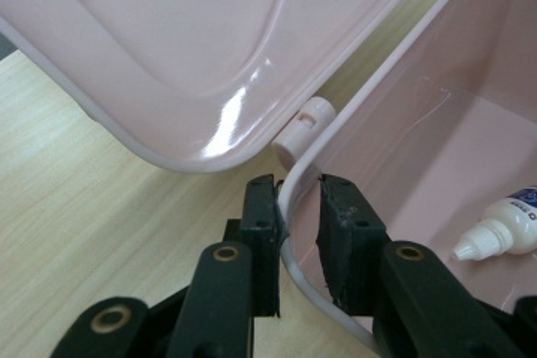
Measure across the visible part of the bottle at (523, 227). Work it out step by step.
Physical span ≈ 3.0 cm
Edges: (509, 197), (533, 248)
Apparent span = sqrt((533 - 509)^2 + (248 - 197)^2) = 56 px
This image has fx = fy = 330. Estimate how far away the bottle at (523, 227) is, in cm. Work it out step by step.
Distance = focal length * physical span / apparent span = 330 * 3.0 / 56 = 17.7 cm
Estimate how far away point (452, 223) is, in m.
0.205
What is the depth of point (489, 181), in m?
0.217
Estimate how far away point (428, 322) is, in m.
0.050
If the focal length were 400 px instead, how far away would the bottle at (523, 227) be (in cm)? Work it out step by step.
Distance = focal length * physical span / apparent span = 400 * 3.0 / 56 = 21.4 cm
